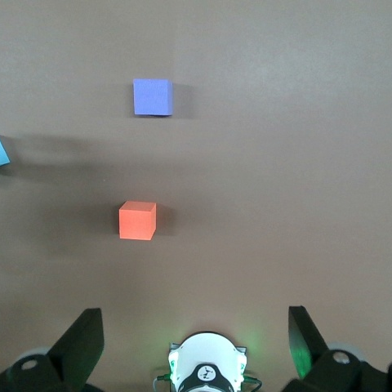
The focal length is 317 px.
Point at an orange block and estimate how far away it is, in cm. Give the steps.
Position in the image: (137, 220)
Endpoints: (136, 239), (138, 200)
Size in the image = √((138 − 136)² + (239 − 200)²) = 39 px
Real size ≈ 8.0 cm
Distance = focal length × real size ÷ size in the image = 317 × 8.0 ÷ 39 = 65.0 cm
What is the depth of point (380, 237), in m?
0.680
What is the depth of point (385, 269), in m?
0.702
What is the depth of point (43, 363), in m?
0.104
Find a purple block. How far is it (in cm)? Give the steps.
Position in the image: (153, 96)
Endpoints: (133, 97), (172, 97)
Size in the image = 172 − 133 = 39 px
Real size ≈ 6.8 cm
Distance = focal length × real size ÷ size in the image = 317 × 6.8 ÷ 39 = 55.3 cm
